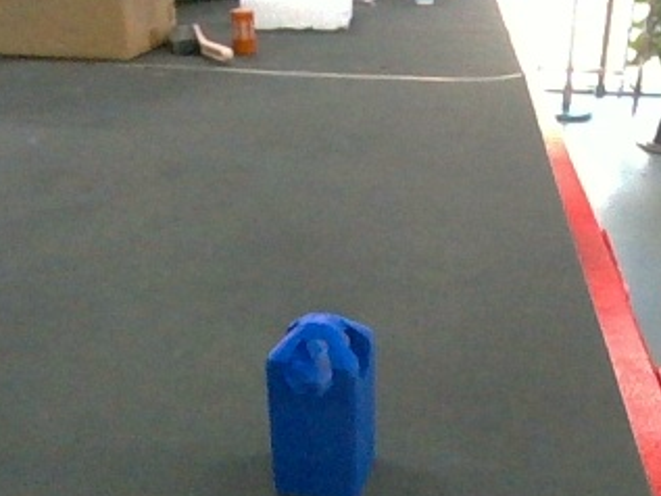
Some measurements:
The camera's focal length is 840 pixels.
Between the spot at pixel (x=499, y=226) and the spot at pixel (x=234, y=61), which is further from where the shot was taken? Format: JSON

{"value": "spot at pixel (x=234, y=61)"}

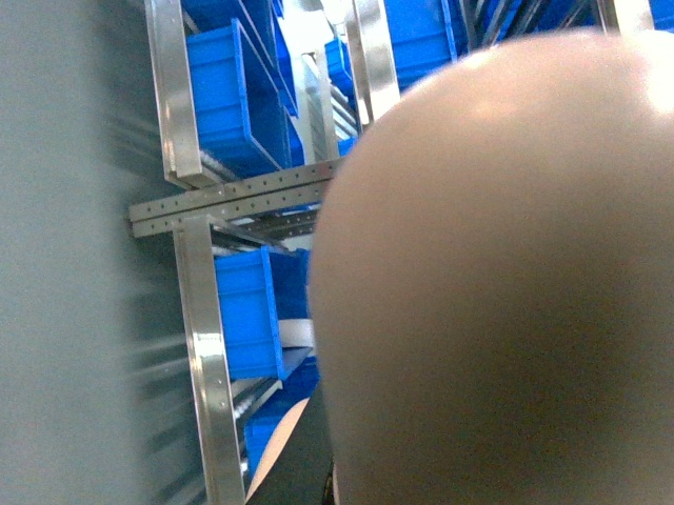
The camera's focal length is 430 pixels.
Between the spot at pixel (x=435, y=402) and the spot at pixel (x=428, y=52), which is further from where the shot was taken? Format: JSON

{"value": "spot at pixel (x=428, y=52)"}

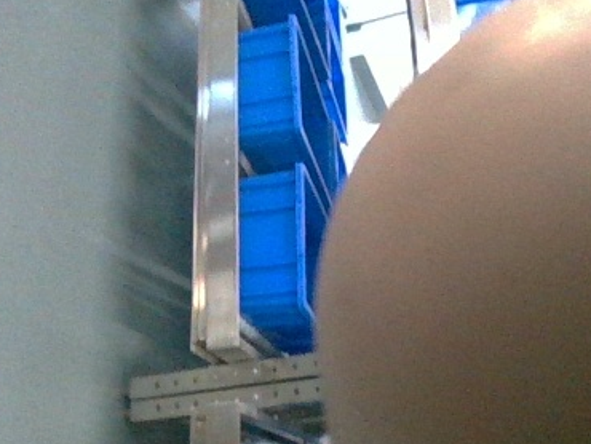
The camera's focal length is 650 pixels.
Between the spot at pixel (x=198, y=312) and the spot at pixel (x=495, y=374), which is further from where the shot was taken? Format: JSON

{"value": "spot at pixel (x=198, y=312)"}

